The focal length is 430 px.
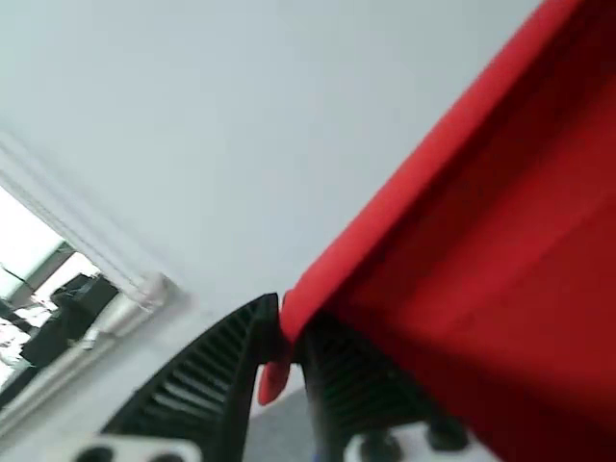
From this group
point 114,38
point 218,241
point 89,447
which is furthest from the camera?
point 218,241

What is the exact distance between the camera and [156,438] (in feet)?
0.26

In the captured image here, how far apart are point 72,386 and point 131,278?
0.22m

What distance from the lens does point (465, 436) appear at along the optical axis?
0.08m

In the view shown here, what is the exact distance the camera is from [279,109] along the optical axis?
50.3 cm

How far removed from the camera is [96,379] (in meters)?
0.64

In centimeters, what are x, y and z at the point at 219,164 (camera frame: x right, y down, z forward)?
(-10.4, -8.2, 52.4)

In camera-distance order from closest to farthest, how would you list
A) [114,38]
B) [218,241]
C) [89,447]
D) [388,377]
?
1. [89,447]
2. [388,377]
3. [114,38]
4. [218,241]

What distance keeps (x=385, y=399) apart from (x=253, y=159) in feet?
1.50

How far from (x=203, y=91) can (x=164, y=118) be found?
5.5 centimetres

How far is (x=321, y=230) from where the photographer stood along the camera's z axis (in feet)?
1.83

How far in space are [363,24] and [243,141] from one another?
185mm

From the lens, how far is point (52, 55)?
0.47 metres

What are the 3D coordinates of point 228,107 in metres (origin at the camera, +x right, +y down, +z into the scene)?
(-0.090, -0.143, 0.500)

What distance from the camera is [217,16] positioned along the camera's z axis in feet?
1.53

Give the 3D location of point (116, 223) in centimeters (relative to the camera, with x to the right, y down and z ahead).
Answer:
(-23.6, -1.0, 54.3)

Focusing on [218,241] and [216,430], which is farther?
[218,241]

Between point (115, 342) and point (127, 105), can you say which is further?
point (115, 342)

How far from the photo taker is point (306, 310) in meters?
0.12

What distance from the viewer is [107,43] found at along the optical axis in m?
0.47

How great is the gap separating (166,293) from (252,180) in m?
0.20

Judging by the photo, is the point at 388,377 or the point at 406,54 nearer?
the point at 388,377

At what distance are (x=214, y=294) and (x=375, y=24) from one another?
1.281 feet
